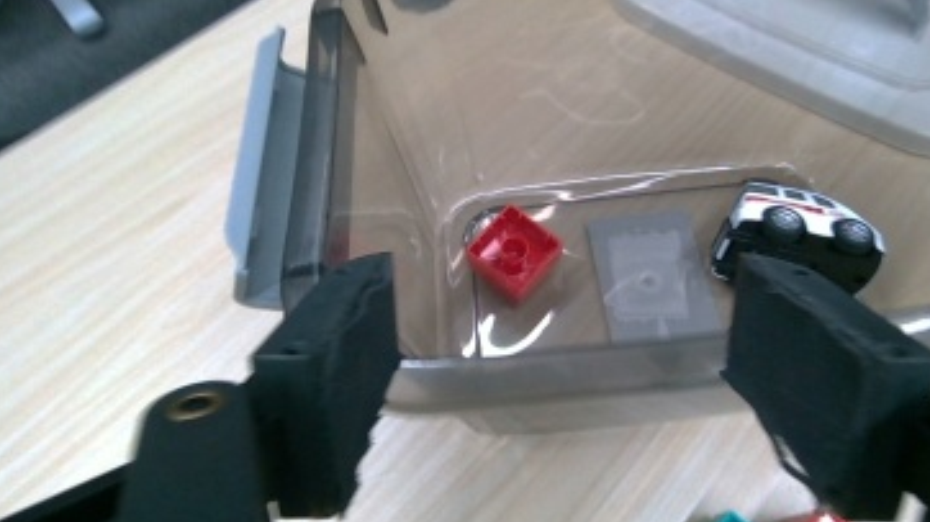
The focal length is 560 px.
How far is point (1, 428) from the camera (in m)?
0.247
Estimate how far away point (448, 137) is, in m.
0.317
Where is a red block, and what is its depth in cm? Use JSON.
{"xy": [515, 253], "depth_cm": 25.7}
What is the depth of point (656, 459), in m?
0.230
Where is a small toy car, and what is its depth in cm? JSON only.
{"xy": [800, 230], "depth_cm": 22.6}
